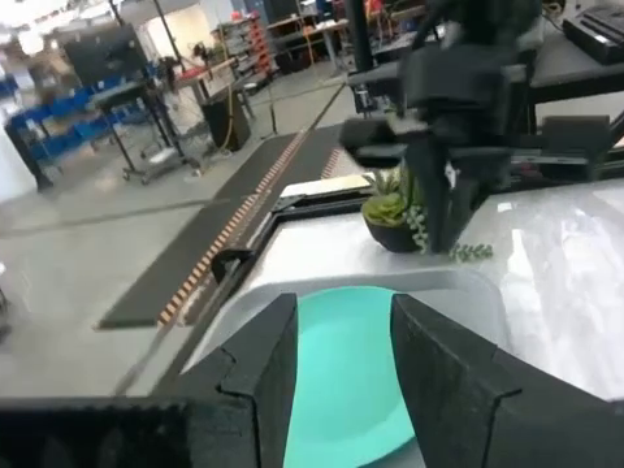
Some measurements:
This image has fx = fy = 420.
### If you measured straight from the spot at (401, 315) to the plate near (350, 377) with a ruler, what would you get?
466mm

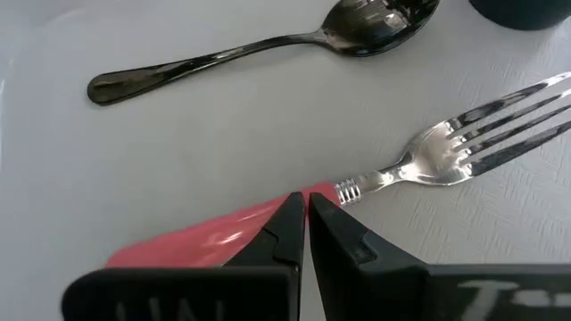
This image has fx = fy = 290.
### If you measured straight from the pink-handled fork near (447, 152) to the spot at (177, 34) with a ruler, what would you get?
157mm

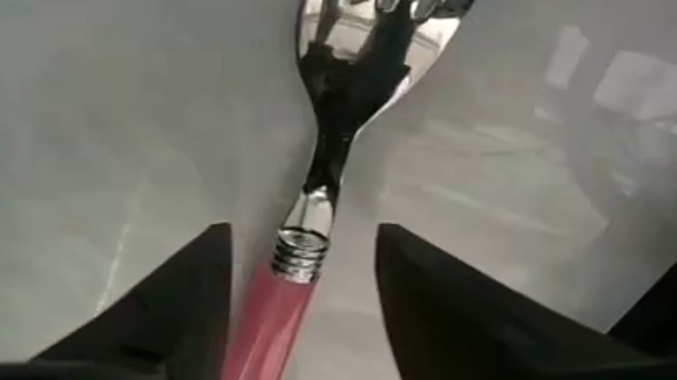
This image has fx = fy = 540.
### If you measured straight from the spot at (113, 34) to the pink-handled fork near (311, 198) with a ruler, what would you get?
51mm

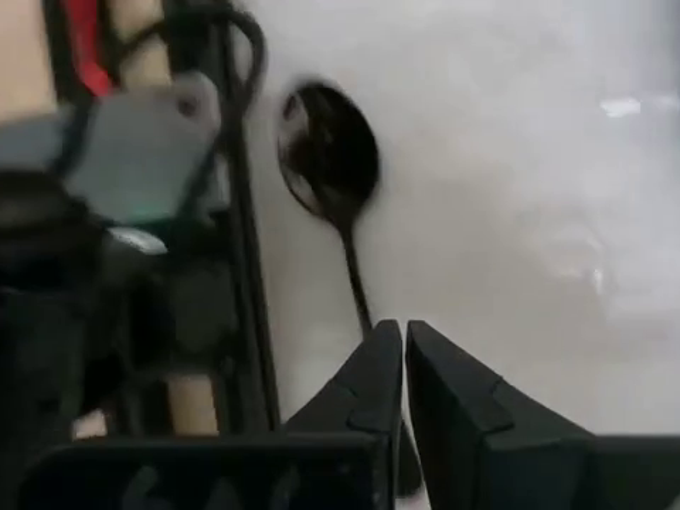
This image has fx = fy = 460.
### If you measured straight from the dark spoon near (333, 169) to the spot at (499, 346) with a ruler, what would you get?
110mm

